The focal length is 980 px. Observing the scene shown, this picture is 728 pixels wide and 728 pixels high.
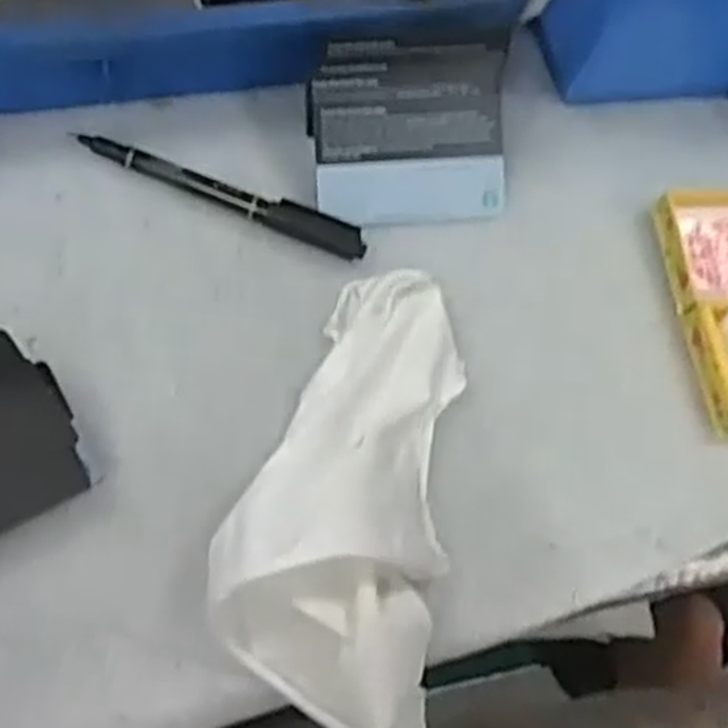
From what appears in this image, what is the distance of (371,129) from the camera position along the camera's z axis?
0.420m

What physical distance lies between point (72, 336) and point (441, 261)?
0.519 feet

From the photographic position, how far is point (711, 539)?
401 millimetres

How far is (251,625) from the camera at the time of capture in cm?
34.9

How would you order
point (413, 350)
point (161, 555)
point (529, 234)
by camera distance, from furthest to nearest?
point (529, 234) > point (413, 350) > point (161, 555)

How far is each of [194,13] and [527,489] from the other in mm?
230

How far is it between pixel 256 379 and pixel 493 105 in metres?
0.162

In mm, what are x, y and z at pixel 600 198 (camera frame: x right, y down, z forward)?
(108, -76, 460)

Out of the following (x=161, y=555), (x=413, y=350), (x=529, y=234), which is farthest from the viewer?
(x=529, y=234)

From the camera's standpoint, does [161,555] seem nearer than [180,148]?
Yes

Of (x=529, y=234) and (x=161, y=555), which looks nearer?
(x=161, y=555)

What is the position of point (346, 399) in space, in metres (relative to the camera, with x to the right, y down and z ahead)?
(-0.007, 0.013, 0.375)

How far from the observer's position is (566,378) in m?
0.415

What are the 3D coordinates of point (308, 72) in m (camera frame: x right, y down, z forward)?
(-0.023, -0.124, 0.412)

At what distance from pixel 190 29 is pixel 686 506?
0.888 ft

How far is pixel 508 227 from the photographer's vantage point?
44.1 cm

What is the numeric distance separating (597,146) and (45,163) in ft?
0.847

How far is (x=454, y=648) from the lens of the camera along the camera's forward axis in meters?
0.364

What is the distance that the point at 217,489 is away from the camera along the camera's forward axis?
368 millimetres

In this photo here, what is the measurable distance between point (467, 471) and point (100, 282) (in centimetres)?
16.3

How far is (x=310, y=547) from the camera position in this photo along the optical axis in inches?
12.73

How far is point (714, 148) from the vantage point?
0.487 metres
